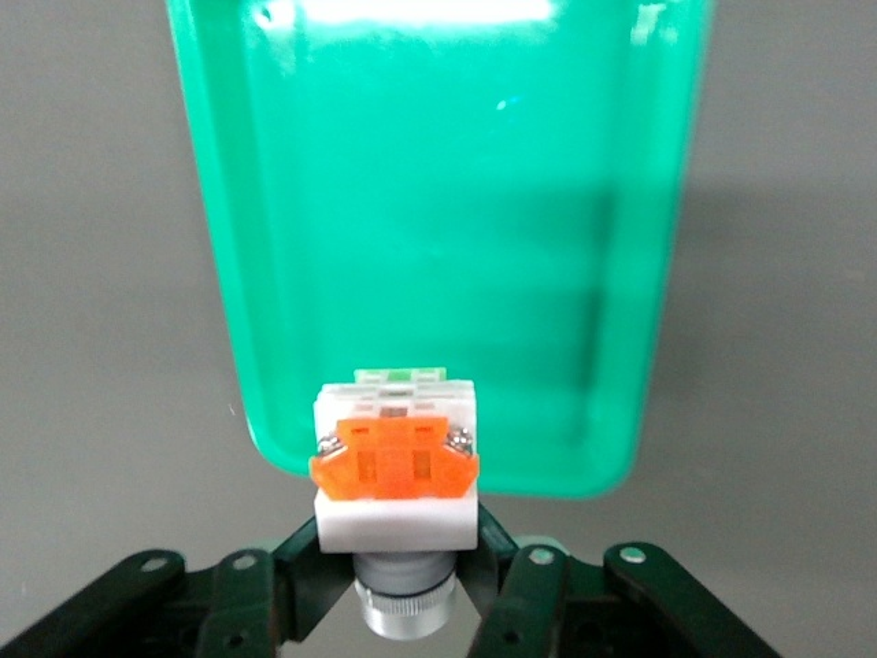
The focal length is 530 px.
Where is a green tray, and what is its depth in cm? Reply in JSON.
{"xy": [440, 178], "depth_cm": 31.3}
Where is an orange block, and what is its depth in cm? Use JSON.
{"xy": [393, 458], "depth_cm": 11.4}
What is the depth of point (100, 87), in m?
0.316
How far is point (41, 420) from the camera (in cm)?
43.7
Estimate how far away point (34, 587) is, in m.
0.535
